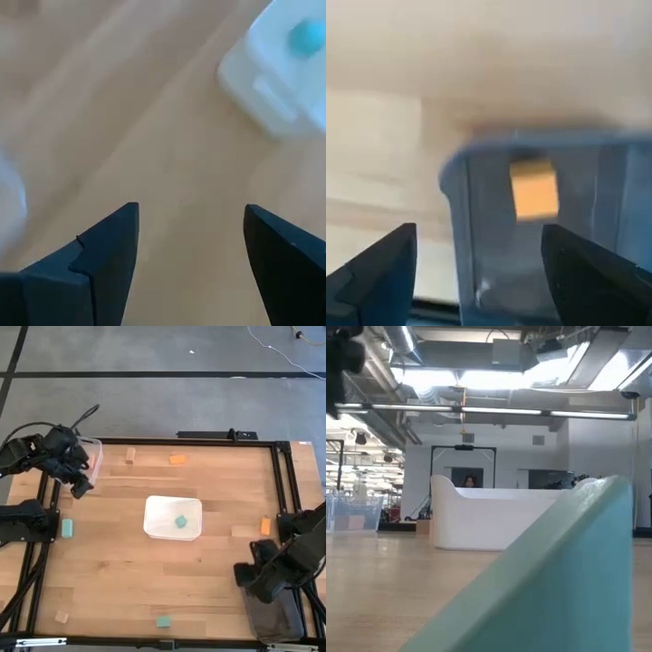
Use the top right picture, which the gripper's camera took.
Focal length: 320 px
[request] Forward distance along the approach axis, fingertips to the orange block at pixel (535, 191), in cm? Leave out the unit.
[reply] 11.7
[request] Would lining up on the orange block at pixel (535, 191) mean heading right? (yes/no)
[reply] yes
